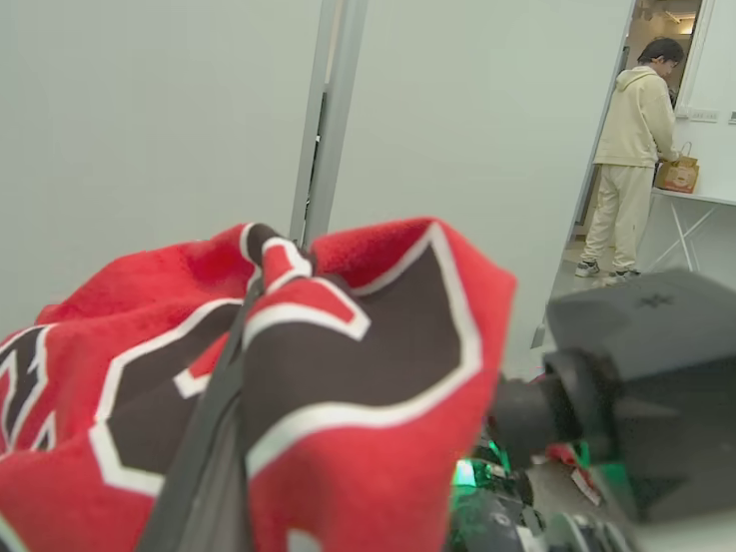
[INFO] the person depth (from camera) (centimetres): 348
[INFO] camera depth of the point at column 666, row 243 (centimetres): 383
